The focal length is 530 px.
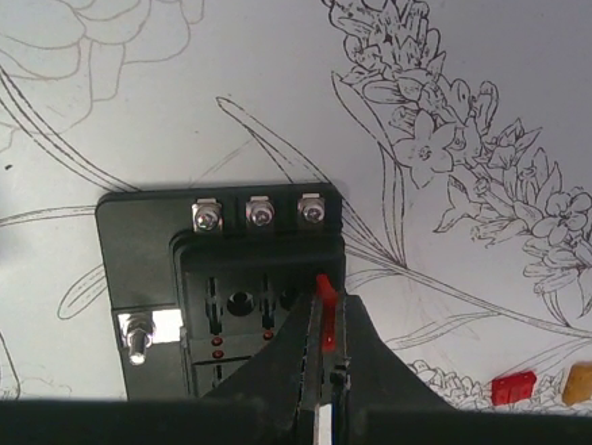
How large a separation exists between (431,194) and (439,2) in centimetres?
5.7

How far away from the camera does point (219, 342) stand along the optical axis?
6.16 inches

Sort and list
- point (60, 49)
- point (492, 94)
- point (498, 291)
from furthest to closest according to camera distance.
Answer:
point (498, 291) → point (492, 94) → point (60, 49)

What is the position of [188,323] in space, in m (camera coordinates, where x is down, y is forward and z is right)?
(0.029, 0.153, -0.030)

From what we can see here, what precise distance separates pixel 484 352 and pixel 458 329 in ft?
0.059

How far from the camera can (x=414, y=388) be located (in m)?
0.081

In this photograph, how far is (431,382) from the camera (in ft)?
0.672

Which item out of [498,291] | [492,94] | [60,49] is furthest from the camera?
[498,291]

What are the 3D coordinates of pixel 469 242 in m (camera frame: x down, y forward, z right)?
(0.007, 0.181, 0.061)

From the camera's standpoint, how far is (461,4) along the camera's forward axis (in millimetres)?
148

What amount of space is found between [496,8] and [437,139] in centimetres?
4.0

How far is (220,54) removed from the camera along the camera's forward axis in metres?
0.144

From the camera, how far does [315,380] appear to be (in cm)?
8.8

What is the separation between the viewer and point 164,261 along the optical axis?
0.158m

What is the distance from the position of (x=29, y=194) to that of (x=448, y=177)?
124 mm

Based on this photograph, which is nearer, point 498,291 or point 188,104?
point 188,104

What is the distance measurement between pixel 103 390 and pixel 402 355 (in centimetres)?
10.6

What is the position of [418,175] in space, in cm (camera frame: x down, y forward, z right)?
(-1.5, 16.7, 3.9)

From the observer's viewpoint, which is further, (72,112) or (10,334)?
(10,334)

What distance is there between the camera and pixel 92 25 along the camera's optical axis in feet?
0.448

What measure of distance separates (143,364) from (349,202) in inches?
3.23

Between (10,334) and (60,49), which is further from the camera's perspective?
(10,334)

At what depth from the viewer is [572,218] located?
0.184m
